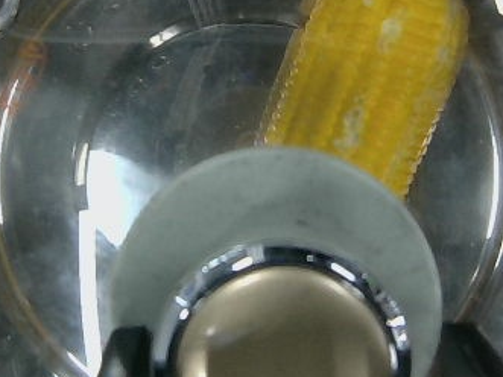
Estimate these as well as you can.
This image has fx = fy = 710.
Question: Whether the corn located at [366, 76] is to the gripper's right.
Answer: yes

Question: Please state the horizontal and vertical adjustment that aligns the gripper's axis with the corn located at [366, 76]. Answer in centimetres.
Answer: right: 2.7 centimetres / up: 5.9 centimetres

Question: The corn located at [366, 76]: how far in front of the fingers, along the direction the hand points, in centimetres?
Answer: approx. 6.2 centimetres

